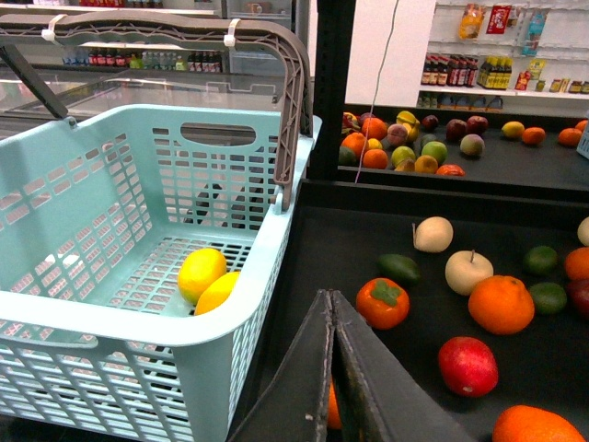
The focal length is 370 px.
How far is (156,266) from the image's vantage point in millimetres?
493

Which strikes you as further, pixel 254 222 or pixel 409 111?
pixel 409 111

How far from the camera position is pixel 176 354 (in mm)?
194

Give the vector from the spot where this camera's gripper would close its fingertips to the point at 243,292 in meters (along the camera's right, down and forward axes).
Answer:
(-0.035, 0.013, 0.085)

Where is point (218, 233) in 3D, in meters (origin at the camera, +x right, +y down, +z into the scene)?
(-0.113, 0.013, 0.552)

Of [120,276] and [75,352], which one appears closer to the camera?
[75,352]

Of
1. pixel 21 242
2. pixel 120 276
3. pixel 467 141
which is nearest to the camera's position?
pixel 21 242

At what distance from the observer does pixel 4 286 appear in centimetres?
32.2

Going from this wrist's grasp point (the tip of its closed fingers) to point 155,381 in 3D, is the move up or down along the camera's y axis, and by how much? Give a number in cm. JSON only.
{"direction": "down", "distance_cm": 7.3}

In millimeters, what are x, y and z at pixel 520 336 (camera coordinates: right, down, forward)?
(378, 186, 606)

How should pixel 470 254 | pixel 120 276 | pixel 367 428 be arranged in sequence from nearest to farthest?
pixel 367 428 < pixel 120 276 < pixel 470 254

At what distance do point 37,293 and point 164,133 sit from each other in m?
0.26

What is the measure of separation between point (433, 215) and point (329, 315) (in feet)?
2.97

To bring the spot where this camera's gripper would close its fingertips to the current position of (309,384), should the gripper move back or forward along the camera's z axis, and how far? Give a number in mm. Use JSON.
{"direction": "back", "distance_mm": 36}

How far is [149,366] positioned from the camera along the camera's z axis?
0.682ft

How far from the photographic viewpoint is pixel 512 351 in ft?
1.90

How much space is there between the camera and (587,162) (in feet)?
4.28

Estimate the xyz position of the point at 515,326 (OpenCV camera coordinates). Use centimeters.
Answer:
(35.2, 16.1, 57.6)

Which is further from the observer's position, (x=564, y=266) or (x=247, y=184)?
(x=564, y=266)

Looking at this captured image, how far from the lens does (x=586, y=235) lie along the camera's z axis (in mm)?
827

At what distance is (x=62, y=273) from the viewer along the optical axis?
1.260ft

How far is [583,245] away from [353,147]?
65.2 centimetres

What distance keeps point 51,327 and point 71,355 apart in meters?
0.06

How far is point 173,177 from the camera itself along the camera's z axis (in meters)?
0.53

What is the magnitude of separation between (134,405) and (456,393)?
43.5 cm

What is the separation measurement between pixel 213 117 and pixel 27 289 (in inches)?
11.25

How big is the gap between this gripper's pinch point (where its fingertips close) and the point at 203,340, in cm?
8.2
